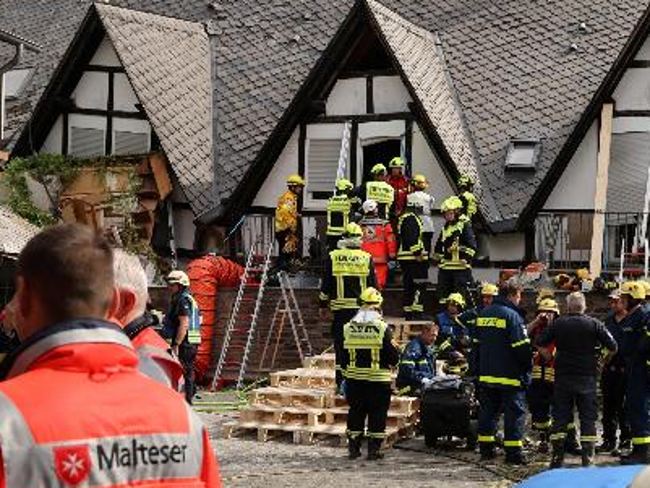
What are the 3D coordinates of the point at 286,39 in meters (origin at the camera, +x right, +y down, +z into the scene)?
(-0.94, -5.01, 27.76)

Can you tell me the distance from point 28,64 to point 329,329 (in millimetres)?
13407

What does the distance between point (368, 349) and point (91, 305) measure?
943 cm

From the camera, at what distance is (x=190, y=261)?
2329 centimetres

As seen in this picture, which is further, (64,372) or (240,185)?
(240,185)

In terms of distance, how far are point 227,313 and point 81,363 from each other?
1802 cm

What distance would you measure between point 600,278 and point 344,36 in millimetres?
7335

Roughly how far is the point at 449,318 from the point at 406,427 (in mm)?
2237

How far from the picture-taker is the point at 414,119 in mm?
22333

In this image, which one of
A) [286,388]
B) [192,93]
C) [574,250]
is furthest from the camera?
[192,93]

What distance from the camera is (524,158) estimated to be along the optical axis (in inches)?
876

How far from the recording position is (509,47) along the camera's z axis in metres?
25.6

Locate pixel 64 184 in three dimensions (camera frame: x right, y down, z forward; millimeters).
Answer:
(-5528, -1264, 24243)

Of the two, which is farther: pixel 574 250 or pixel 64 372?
pixel 574 250

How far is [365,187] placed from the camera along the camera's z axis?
20026mm

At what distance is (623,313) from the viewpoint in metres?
12.3

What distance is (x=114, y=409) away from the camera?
2.60 m

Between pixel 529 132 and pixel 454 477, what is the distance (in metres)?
13.1

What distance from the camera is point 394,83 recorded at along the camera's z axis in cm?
2267

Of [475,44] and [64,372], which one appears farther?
[475,44]

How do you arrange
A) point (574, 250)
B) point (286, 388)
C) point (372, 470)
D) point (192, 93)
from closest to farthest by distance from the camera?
1. point (372, 470)
2. point (286, 388)
3. point (574, 250)
4. point (192, 93)

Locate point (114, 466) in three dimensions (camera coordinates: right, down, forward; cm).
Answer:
(-48, 51, 258)

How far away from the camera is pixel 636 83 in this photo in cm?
2138
